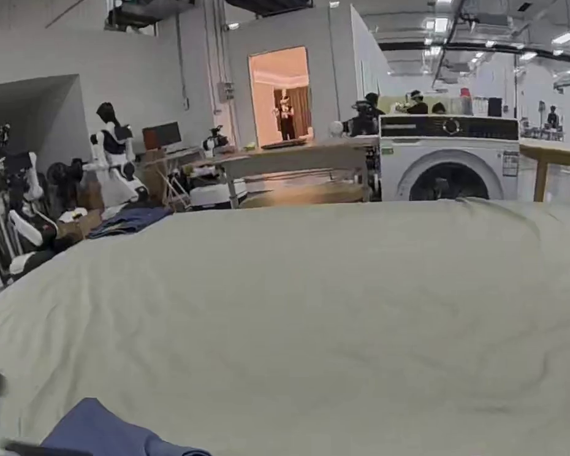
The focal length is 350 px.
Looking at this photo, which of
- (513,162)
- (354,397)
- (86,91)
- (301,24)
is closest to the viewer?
(354,397)

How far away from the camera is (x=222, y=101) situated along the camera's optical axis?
6.41 m

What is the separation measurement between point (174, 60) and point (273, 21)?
190.9 cm

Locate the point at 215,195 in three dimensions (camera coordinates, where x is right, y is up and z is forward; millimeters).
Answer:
(-819, 404, 4125)

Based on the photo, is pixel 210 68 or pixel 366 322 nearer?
pixel 366 322

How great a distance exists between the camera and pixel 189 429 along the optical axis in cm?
28.9

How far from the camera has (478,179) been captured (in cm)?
132.6

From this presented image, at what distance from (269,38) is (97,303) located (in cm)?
671.2

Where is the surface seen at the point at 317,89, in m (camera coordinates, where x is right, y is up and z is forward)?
(0.511, 2.573, 6.227)

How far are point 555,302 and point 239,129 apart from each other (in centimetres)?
690.0

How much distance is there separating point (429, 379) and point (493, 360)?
0.264 ft

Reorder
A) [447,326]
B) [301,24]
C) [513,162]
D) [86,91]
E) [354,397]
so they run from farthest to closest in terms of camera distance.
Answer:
[301,24] → [86,91] → [513,162] → [447,326] → [354,397]

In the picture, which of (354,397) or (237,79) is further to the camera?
(237,79)

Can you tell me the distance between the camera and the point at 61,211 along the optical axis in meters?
4.36

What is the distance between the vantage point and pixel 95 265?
881mm

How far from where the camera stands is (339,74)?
6.05m

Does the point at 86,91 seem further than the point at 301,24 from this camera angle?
No

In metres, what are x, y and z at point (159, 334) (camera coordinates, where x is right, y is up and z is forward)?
(-0.189, -0.145, 0.478)

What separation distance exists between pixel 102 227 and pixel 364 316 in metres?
1.13

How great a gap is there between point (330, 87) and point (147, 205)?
3.98m

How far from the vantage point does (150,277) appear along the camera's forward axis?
706mm

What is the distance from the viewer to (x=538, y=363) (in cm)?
28.3

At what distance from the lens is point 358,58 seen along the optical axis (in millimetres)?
6117
